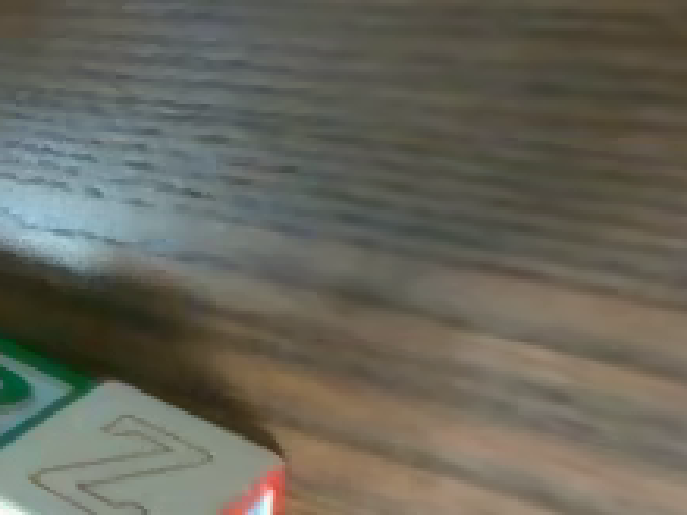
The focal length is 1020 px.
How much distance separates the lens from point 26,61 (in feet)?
0.45

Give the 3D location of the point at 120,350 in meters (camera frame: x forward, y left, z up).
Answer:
(0.146, 0.032, -0.013)

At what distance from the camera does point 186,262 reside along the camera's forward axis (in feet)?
0.44

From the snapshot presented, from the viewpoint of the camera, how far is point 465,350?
0.385 feet

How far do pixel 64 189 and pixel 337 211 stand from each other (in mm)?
44

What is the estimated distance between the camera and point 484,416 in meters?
0.12

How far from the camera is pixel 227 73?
0.12 meters

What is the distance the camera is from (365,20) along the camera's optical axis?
0.359ft

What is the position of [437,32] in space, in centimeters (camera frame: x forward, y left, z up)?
(10.6, -1.0, 2.3)

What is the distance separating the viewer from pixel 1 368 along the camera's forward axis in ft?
0.49

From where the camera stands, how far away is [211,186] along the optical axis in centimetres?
12.8

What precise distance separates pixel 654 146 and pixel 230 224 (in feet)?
0.17

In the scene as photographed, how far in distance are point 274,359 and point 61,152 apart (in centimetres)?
4.1

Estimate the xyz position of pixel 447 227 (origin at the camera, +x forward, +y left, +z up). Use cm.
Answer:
(11.3, -1.1, 0.3)

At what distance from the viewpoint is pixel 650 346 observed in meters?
0.11

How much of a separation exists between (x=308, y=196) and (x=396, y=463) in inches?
1.40
